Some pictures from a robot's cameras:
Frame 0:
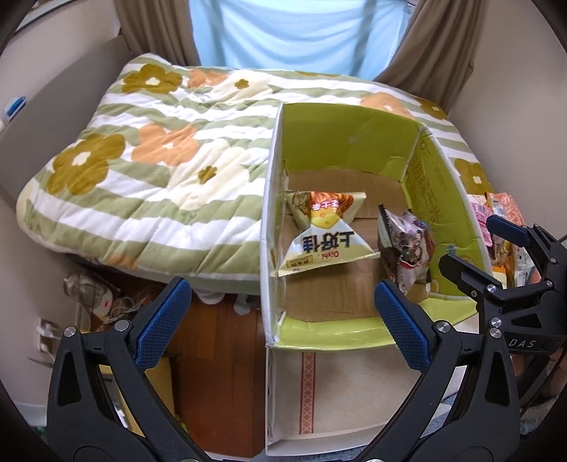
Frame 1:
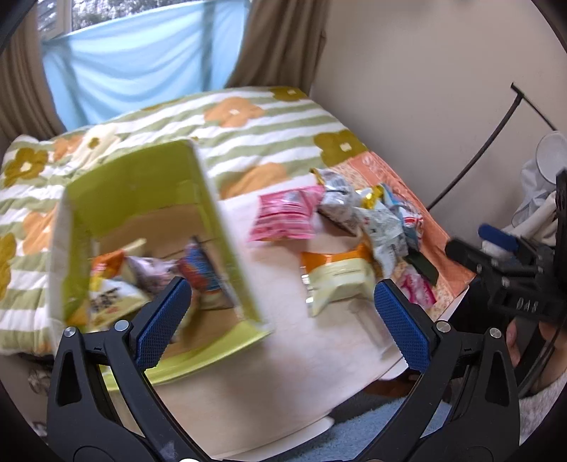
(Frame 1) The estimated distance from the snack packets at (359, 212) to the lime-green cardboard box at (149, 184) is 14.1 inches.
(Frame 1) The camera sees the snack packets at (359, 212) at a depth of 12.6 inches.
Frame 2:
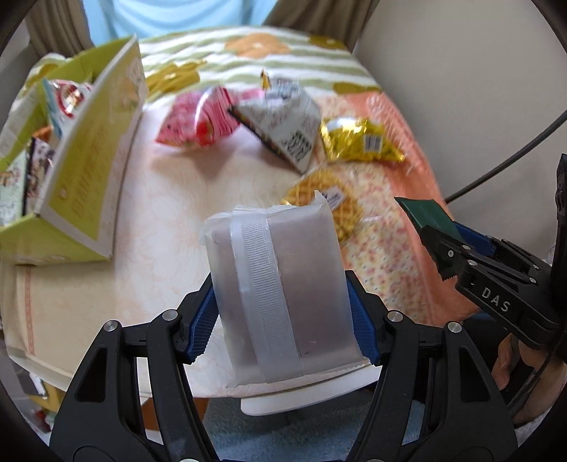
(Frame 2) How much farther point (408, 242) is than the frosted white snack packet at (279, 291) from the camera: 6.7 inches.
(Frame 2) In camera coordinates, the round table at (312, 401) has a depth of 6.5 inches.
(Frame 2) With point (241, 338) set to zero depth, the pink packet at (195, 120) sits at 3.9 inches.
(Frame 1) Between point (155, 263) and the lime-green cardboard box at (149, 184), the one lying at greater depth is the lime-green cardboard box at (149, 184).
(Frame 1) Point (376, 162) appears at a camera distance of 21.4 inches.
